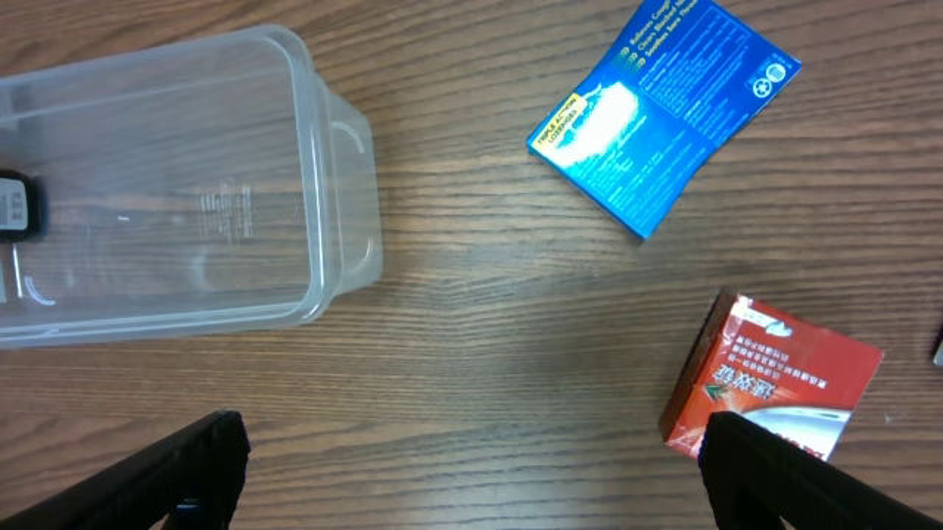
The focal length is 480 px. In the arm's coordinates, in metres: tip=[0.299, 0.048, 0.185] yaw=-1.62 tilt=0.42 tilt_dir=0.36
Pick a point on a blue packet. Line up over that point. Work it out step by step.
Blue packet: pixel (688, 74)
Going straight down, the gripper lands at: (526, 307)
Gap right in the image ≈ 0.081 m
Gap up in the image ≈ 0.122 m
Image right, in the arm's axes = (cos(yaw), sin(yaw)) = (cos(-1.62), sin(-1.62)) = (-0.049, -0.999)
Image up, in the arm's axes = (-sin(yaw), cos(yaw)) = (0.999, -0.049)
Move = gap right * image right + gap up * image up = 0.081 * (-0.049, -0.999) + 0.122 * (0.999, -0.049) = (0.118, -0.087) m
Target = tip + move = (0.299, 0.048) + (0.118, -0.087) = (0.417, -0.039) m
Length of the move = sqrt(0.118^2 + (-0.087)^2) = 0.147 m
Lined up before moving (within 0.02 m)? 0.147 >= 0.02, so no
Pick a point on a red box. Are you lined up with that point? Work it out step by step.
Red box: pixel (777, 370)
Going straight down, the gripper lands at: (526, 307)
Gap right in the image ≈ 0.122 m
Gap up in the image ≈ -0.022 m
Image right, in the arm's axes = (cos(yaw), sin(yaw)) = (cos(-1.62), sin(-1.62)) = (-0.049, -0.999)
Image up, in the arm's axes = (-sin(yaw), cos(yaw)) = (0.999, -0.049)
Move = gap right * image right + gap up * image up = 0.122 * (-0.049, -0.999) + (-0.022) * (0.999, -0.049) = (-0.028, -0.121) m
Target = tip + move = (0.299, 0.048) + (-0.028, -0.121) = (0.271, -0.073) m
Length of the move = sqrt((-0.028)^2 + (-0.121)^2) = 0.124 m
Lined up (within 0.02 m)? 0.124 >= 0.02, so no
